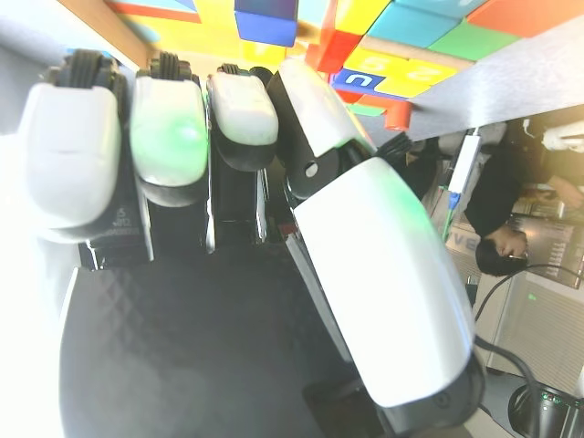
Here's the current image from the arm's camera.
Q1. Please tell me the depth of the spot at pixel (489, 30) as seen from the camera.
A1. 115 millimeters.

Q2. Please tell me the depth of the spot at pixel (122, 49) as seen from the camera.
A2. 215 millimeters.

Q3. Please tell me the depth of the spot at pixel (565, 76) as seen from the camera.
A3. 218 millimeters.

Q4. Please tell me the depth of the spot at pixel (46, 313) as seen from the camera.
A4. 393 millimeters.

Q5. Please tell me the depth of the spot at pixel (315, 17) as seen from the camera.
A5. 178 millimeters.

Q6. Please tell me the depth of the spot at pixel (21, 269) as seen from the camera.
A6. 364 millimeters.

